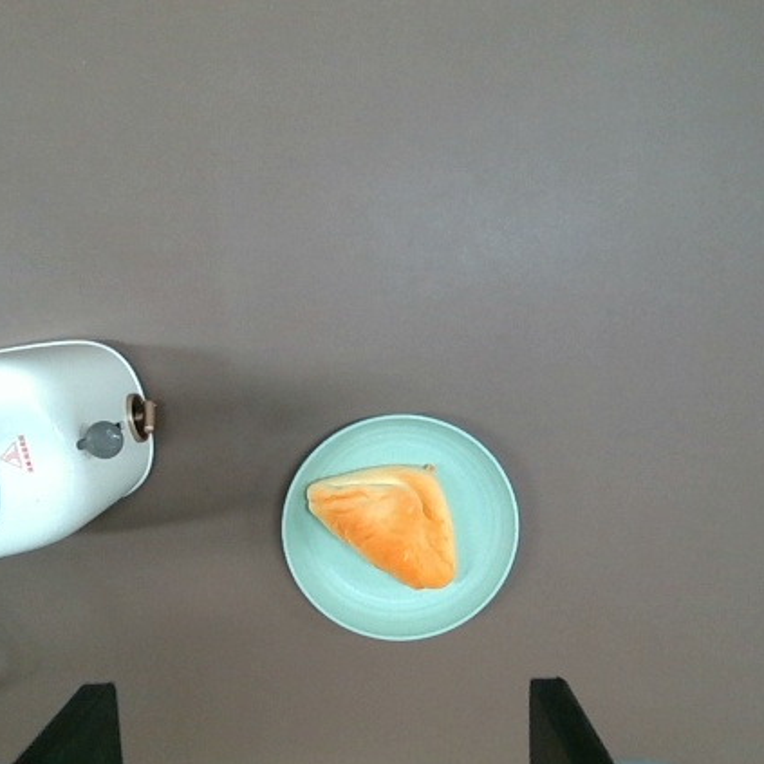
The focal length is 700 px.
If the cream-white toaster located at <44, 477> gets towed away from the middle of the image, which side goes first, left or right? Left
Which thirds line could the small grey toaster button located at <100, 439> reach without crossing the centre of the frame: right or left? Left
